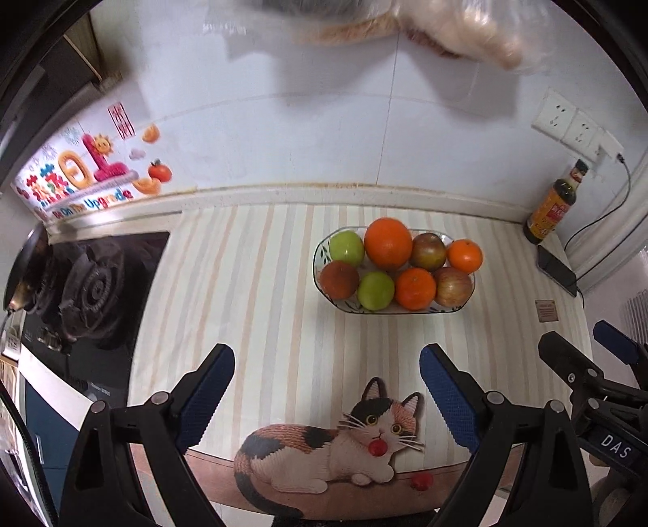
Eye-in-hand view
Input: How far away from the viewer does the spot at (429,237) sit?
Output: 0.371 m.
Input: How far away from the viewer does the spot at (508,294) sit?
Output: 0.387 m.
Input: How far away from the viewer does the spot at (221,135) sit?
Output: 0.348 m.
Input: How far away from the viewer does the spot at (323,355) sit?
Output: 0.351 m.
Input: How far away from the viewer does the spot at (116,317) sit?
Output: 0.365 m.
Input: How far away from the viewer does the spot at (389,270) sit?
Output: 0.379 m.
